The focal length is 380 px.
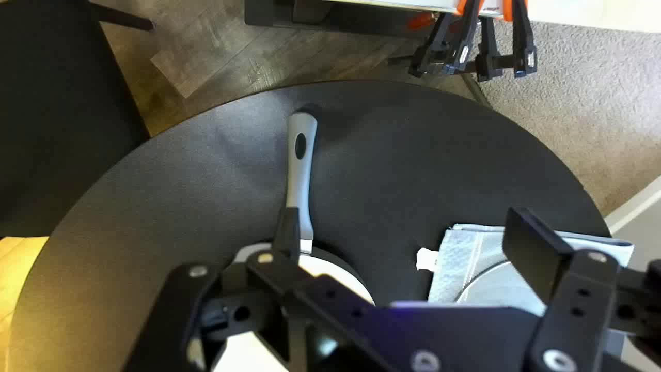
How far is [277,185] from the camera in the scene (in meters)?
0.545

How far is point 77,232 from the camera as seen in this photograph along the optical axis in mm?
534

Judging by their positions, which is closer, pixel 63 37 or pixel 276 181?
pixel 276 181

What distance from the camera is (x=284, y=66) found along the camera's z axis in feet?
4.136

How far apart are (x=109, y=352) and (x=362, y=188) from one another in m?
0.472

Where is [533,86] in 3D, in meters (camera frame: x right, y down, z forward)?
(0.729, -0.364, 1.372)

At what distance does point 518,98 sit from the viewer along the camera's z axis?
1.378m

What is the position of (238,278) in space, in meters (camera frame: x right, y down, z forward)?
(-0.028, 0.027, 0.113)

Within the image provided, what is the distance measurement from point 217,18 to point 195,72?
183mm

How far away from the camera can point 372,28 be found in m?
1.188

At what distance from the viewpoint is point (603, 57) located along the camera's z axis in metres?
1.377

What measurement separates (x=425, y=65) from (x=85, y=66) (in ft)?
2.033

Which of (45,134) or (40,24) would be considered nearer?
(40,24)

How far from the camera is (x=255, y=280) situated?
0.108 m

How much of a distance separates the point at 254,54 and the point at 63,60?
2.066ft

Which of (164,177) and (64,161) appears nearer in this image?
(164,177)

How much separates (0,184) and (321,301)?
0.903 meters

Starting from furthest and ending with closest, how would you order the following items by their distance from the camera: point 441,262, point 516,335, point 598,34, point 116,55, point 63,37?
point 598,34 > point 116,55 > point 63,37 > point 441,262 > point 516,335

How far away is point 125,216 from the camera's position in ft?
1.749

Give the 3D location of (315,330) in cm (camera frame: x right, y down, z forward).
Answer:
(-0.4, 3.5, 9.1)

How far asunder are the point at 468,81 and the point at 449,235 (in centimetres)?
90.5

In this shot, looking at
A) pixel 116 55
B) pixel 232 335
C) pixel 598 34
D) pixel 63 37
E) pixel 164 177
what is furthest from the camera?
pixel 598 34

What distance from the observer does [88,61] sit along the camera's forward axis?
2.353ft
